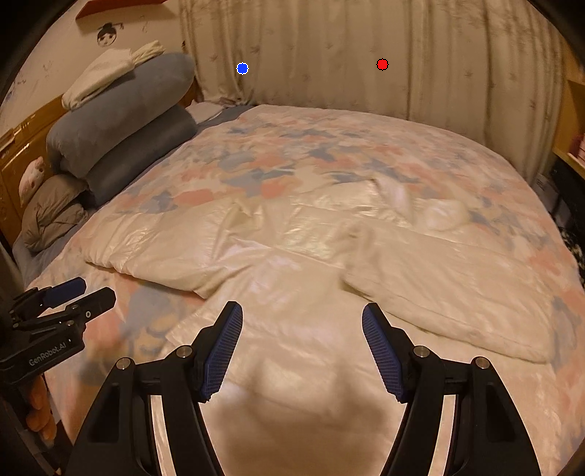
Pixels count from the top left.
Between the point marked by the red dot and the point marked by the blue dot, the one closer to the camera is the point marked by the red dot.
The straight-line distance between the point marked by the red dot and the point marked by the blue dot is 105 cm.
